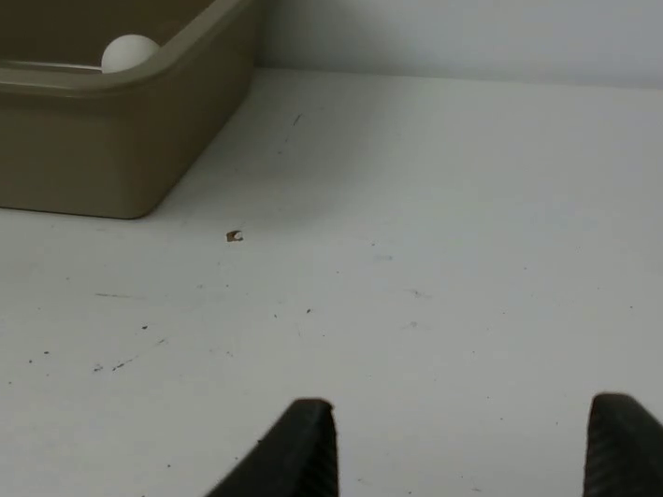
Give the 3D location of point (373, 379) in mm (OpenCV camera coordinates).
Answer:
(17, 53, 344)

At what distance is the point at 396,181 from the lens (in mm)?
472

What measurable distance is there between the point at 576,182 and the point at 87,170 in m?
0.253

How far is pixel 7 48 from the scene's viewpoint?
630 mm

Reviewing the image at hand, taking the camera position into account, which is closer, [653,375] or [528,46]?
[653,375]

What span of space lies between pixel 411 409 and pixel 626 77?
34.0cm

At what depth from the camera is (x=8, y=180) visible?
1.470 ft

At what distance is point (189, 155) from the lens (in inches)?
18.98

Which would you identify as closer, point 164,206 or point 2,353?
point 2,353

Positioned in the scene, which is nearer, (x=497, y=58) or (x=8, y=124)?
(x=8, y=124)

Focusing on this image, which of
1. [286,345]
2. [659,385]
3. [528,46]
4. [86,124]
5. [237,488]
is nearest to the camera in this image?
[237,488]

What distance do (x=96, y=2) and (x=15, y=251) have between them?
0.736ft

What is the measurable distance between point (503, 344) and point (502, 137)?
188 mm

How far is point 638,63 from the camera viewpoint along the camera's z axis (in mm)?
554

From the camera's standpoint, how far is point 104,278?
1.365ft

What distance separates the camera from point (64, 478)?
0.317 m

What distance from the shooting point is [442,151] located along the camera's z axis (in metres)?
0.498

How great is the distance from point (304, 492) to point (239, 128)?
1.492 feet

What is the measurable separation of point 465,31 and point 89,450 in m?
0.375

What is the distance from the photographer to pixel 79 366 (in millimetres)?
366

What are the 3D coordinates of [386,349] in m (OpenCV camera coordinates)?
(0.023, 0.043, 0.359)

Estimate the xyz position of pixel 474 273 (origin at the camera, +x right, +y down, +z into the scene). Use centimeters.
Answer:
(6.8, 1.2, 39.8)

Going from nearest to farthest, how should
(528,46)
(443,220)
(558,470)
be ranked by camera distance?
(558,470)
(443,220)
(528,46)
